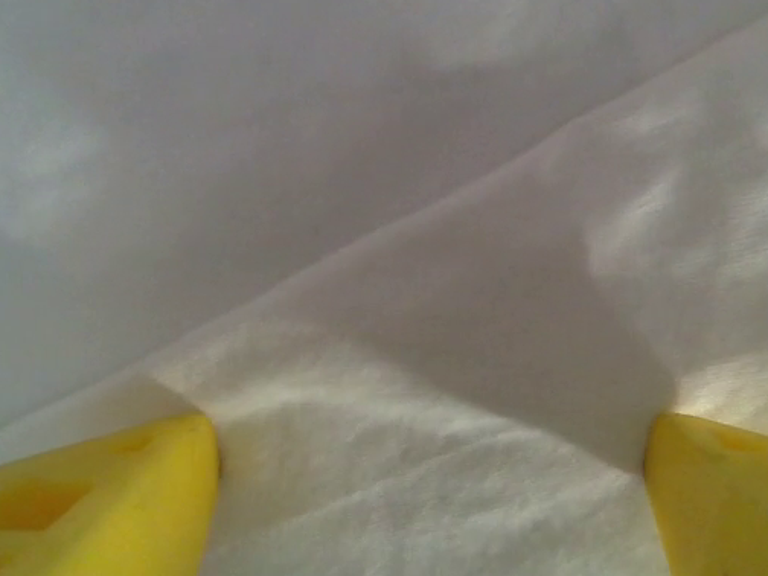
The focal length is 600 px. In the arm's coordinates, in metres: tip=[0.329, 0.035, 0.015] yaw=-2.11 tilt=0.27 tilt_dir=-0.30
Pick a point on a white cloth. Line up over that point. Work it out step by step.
White cloth: at (433, 406)
Spot straight below the gripper: (434, 436)
Error right in the picture ≈ 0.001 m
Error up in the picture ≈ 0.005 m
Picture right, in the arm's axes = (cos(yaw), sin(yaw)) = (cos(-2.11), sin(-2.11)) = (-0.513, -0.858)
Picture up, in the arm's axes = (-sin(yaw), cos(yaw)) = (0.858, -0.513)
Move = error right * picture right + error up * picture up = 0.001 * (-0.513, -0.858) + 0.005 * (0.858, -0.513) = (0.004, -0.003) m
Target = tip + move = (0.329, 0.035) + (0.004, -0.003) = (0.333, 0.032) m
Distance to move = sqrt(0.004^2 + (-0.003)^2) = 0.005 m
Lined up before moving (within 0.02 m)? 0.005 < 0.02, so yes
